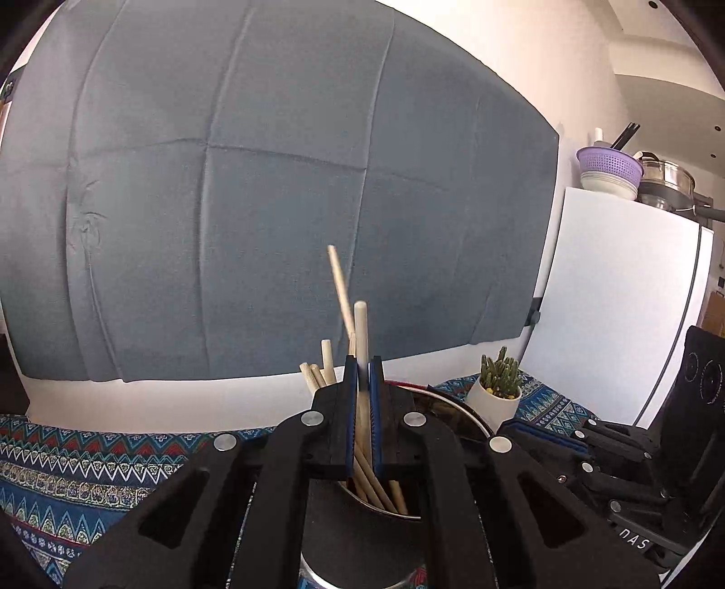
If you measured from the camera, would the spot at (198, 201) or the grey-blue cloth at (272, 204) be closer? spot at (198, 201)
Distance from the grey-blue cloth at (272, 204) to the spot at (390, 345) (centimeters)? 30.7
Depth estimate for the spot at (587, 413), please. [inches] 15.1
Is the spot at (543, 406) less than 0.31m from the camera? no
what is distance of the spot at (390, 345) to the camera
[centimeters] 48.5
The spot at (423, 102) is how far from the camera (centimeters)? 35.1
